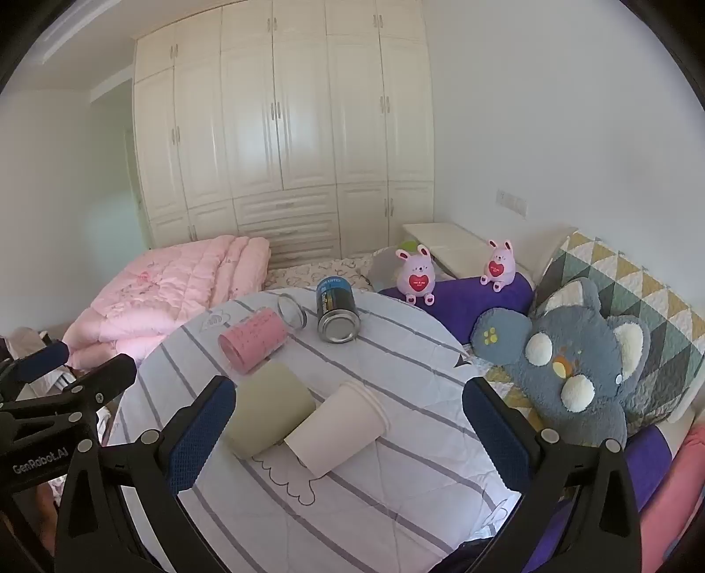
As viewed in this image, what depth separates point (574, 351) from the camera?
0.505m

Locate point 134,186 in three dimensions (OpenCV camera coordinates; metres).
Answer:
(-2.750, -1.509, 2.468)

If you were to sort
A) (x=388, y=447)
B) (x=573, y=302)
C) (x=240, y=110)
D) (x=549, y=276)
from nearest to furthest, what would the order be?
(x=388, y=447), (x=573, y=302), (x=549, y=276), (x=240, y=110)

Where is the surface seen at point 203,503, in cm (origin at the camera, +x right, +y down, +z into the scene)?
(-15.3, 21.3, 20.1)

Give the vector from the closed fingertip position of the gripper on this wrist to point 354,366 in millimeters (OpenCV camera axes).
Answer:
(10, 54, 255)

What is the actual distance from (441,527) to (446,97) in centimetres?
221.7

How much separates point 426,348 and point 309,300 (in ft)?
0.825

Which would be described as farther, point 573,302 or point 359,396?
point 573,302

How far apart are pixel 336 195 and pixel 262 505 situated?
2.029 meters

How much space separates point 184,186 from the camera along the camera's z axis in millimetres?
1716

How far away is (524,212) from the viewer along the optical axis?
107.9cm

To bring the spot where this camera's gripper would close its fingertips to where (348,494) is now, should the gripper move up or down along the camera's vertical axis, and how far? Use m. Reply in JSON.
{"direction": "down", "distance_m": 0.154}

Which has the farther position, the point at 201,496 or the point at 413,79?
the point at 413,79

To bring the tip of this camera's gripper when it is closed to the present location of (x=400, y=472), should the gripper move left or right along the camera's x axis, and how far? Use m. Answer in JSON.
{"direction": "right", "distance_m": 0.054}

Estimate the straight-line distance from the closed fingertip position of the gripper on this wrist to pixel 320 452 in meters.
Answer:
0.144

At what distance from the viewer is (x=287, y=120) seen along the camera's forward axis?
162.6cm

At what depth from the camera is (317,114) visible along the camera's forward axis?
64.30 inches

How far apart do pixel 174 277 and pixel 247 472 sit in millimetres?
1157

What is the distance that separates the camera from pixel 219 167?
1.708 meters

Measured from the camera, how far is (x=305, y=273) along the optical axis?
1672 mm

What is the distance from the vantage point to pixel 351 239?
215.1cm

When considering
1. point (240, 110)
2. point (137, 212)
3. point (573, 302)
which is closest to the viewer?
point (573, 302)

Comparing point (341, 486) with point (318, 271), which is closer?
point (341, 486)

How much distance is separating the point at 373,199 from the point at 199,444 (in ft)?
7.017

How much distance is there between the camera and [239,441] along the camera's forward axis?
0.764ft

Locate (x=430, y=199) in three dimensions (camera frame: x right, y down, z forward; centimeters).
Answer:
(69.3, -86.0, 206.6)

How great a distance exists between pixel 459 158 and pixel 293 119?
121.0cm
